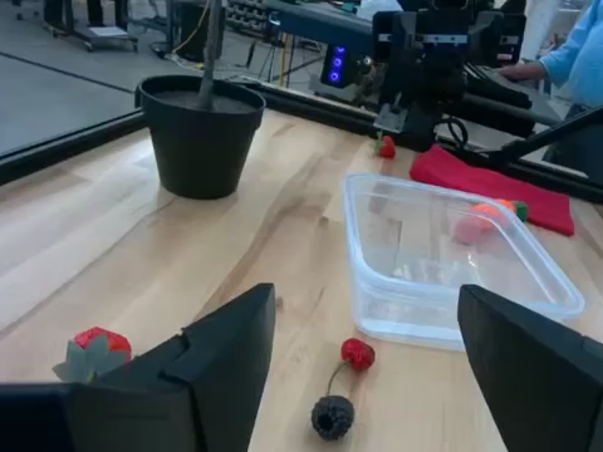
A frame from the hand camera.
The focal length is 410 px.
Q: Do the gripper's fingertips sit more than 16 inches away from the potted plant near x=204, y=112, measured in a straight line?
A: no
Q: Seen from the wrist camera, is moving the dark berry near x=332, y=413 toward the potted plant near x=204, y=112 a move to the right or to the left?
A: left
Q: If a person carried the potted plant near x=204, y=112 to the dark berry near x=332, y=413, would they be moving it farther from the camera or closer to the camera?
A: closer
